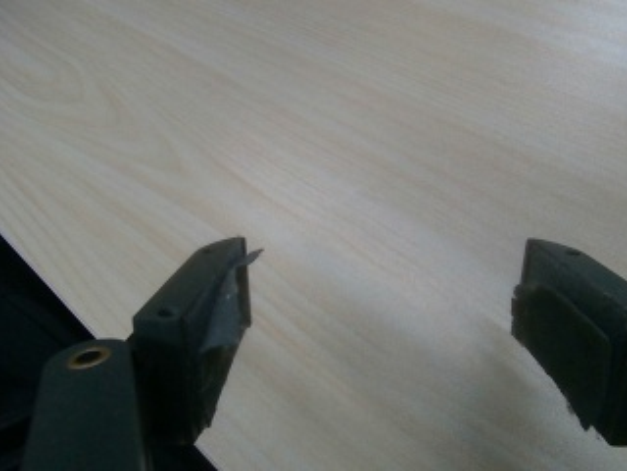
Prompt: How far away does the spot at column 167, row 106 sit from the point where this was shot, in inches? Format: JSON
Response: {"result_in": 7.7}

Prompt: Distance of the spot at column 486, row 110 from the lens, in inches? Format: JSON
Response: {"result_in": 6.2}

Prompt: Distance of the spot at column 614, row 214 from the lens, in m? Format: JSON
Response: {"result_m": 0.128}

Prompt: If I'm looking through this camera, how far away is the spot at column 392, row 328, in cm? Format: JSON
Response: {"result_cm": 13.0}

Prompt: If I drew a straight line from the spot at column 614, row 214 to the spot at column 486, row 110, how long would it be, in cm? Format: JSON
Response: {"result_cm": 5.8}

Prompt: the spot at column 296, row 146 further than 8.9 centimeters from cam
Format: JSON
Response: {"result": true}

